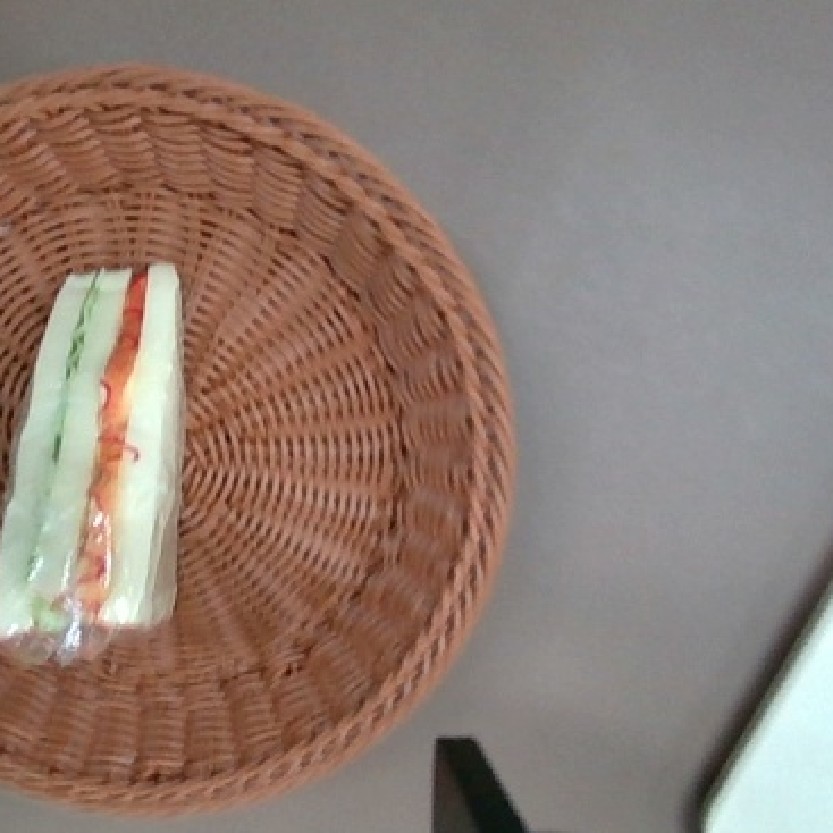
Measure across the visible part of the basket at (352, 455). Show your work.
Actual span ≈ 28.7 cm
Opposite edges: (109, 70), (159, 810)
Span in pixels = √((159 − 109)² + (810 − 70)²) = 742 px
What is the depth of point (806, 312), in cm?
37.4
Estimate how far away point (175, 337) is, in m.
0.329
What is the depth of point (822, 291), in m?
0.372
